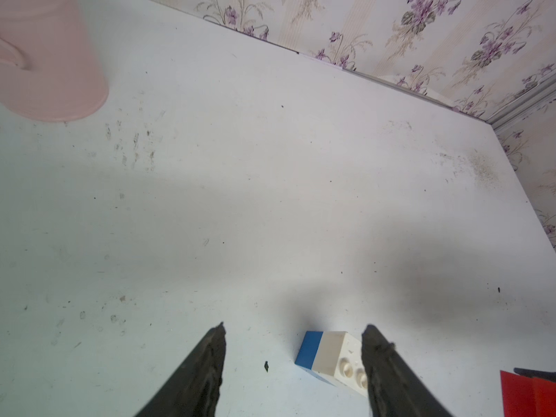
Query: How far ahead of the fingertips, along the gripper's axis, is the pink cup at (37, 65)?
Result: 0.158 m
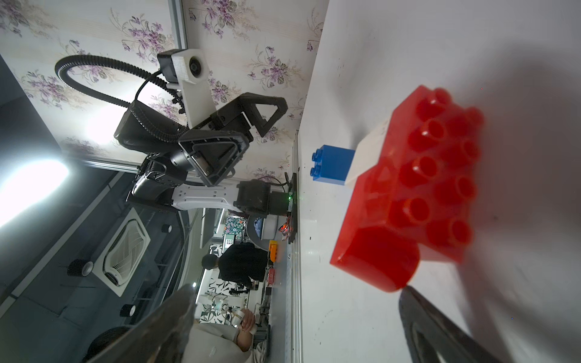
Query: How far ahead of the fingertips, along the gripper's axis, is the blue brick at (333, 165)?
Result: 0.118 m
